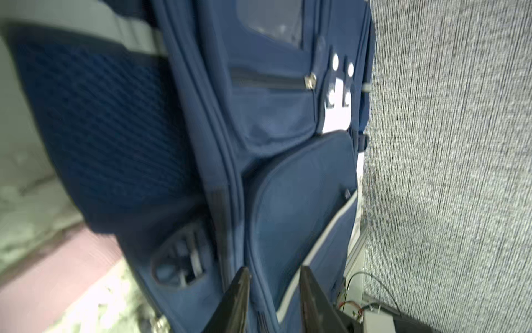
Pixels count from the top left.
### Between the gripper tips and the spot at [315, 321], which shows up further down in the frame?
The spot at [315, 321]

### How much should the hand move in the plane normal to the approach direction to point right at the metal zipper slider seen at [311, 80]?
Right: 3 centimeters, up: 8 centimeters

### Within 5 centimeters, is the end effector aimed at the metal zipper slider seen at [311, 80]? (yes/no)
No

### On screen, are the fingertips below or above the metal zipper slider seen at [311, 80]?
Below

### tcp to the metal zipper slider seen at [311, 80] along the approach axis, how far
Approx. 10 centimeters

